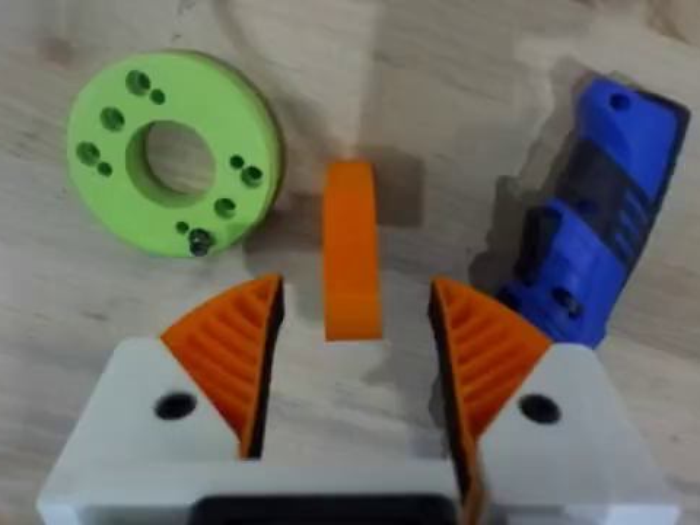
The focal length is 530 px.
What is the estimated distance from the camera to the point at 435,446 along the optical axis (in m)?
0.326

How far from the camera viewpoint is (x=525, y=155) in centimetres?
24.8

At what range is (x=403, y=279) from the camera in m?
0.275

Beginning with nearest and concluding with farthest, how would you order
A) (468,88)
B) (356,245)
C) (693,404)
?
1. (356,245)
2. (468,88)
3. (693,404)

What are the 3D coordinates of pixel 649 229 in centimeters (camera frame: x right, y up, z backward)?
(12.7, 1.4, -22.7)

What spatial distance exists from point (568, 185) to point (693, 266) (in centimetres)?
10.1

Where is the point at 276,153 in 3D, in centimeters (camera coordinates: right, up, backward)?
(-3.2, 4.8, -23.3)

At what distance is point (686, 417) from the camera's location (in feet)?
1.046

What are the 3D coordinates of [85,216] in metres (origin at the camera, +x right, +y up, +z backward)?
(-0.128, 0.022, -0.256)

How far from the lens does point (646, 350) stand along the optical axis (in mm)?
297

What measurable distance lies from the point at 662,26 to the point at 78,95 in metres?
0.253

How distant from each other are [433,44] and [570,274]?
0.379 feet

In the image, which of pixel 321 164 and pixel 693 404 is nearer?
pixel 321 164

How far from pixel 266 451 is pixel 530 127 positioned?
0.774 ft

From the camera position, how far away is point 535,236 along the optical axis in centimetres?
23.9

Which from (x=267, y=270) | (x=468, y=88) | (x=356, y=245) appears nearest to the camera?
(x=356, y=245)

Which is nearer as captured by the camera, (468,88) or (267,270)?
(468,88)

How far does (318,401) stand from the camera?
309mm

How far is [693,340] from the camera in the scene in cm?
29.4

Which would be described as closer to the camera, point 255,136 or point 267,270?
point 255,136

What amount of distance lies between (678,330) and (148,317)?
0.934 ft

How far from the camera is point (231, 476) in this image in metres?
0.095

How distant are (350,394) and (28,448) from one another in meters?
0.198
